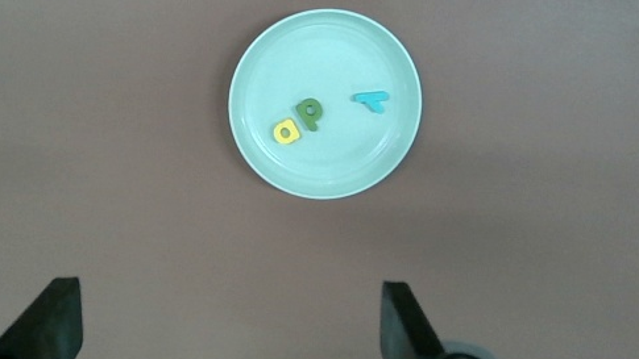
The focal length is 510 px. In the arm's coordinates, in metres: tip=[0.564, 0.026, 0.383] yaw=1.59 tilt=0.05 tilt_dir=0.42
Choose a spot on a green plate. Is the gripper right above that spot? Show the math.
Green plate: pixel (306, 171)
Going straight down, the gripper lands at: (249, 108)
Error right in the picture ≈ 0.060 m
Error up in the picture ≈ -0.071 m
Picture right, in the arm's axes = (cos(yaw), sin(yaw)) = (cos(1.59), sin(1.59)) = (-0.019, 1.000)
Picture up, in the arm's axes = (-sin(yaw), cos(yaw)) = (-1.000, -0.019)
Move = error right × picture right + error up × picture up = 0.060 × (-0.019, 1.000) + (-0.071) × (-1.000, -0.019) = (0.070, 0.061) m
Goal = tip + move = (0.564, 0.026) + (0.070, 0.061) = (0.634, 0.087) m
Distance to move = √(0.070² + 0.061²) = 0.093 m
Lined up (within 0.02 m)? 0.093 ≥ 0.02, so no
